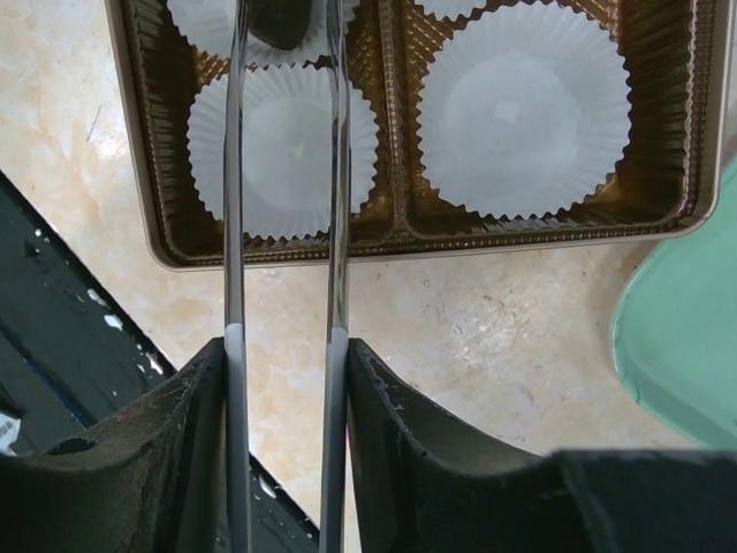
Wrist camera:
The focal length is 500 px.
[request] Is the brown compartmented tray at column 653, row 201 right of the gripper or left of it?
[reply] Right
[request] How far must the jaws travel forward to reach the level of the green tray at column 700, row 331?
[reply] 0.040 metres
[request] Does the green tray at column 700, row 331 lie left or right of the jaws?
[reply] Right
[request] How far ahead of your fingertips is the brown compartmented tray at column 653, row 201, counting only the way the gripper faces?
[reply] 0.052 metres
